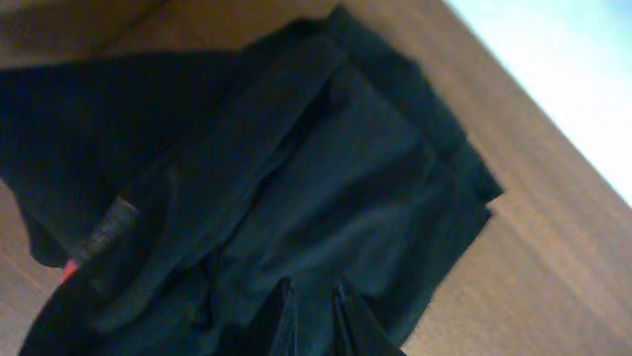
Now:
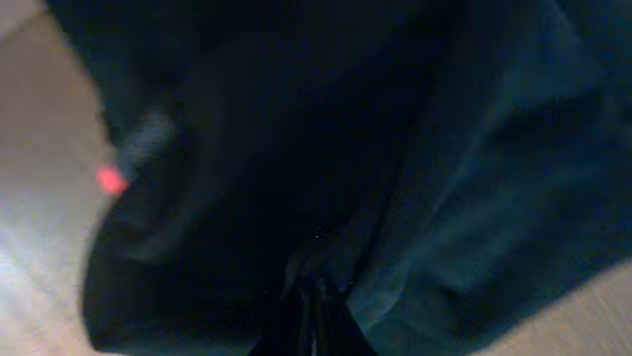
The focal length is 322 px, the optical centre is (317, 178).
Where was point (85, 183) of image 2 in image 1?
[19, 295]
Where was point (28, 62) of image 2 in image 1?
out of view
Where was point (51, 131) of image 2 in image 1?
out of view
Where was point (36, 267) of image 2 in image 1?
out of view
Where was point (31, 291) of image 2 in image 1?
out of view
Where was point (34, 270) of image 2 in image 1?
out of view
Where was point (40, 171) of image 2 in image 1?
out of view
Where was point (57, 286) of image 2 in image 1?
out of view
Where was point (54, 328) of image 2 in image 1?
out of view
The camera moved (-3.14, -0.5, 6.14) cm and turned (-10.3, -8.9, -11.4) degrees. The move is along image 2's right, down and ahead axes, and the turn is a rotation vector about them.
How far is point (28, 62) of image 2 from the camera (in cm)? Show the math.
Same point in image 1: out of view, so can't triangulate
Depth ≈ 24.5 cm
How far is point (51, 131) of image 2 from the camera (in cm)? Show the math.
Same point in image 1: out of view, so can't triangulate
Depth ≈ 25.1 cm
